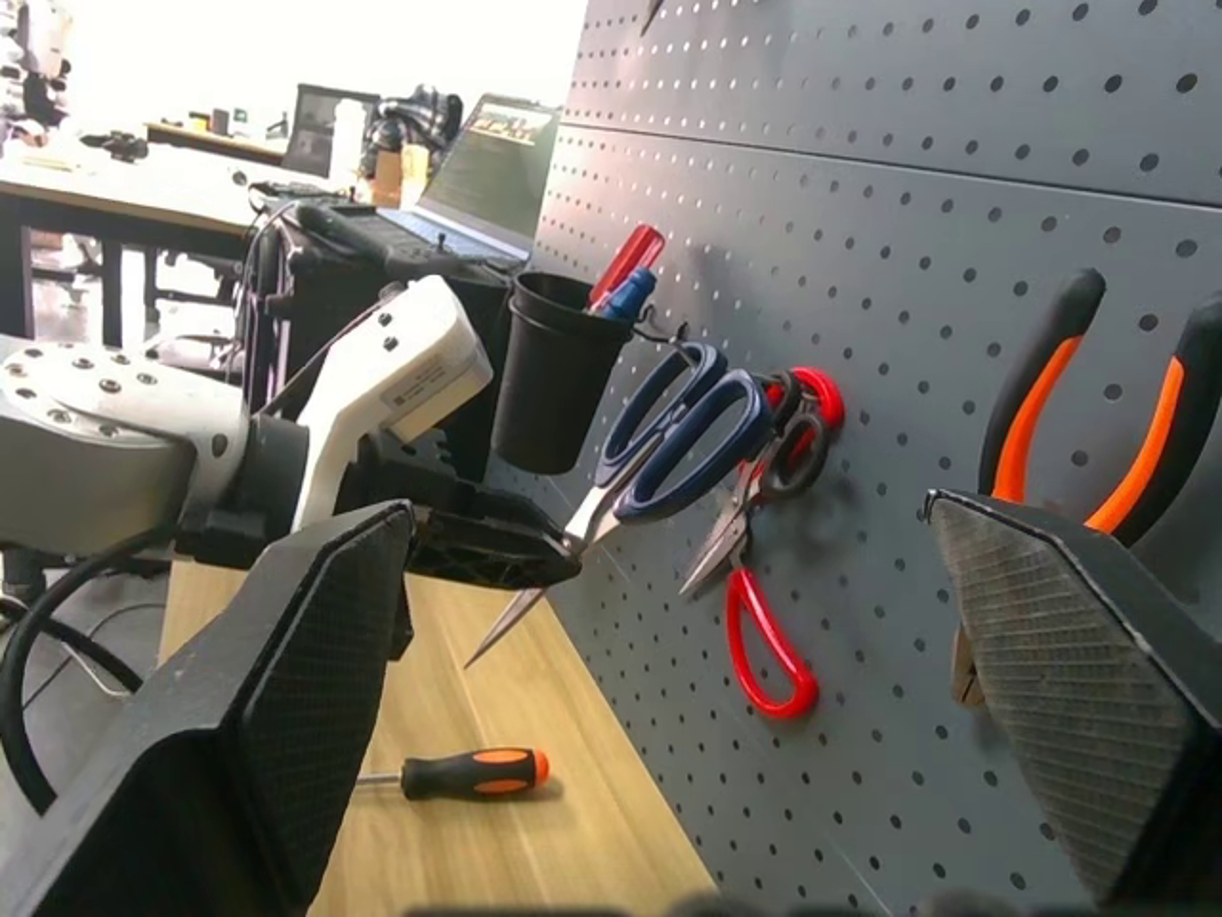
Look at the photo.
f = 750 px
Would a stick that only spans the distance from the camera to the scissors at (608, 505) be long enough to touch the black cup at (562, 354) from the camera?

No.

If you cropped rows off the top of the photo one at a time, which of the screwdriver at (489, 772) or the black cup at (562, 354) would disappear first?

The black cup.

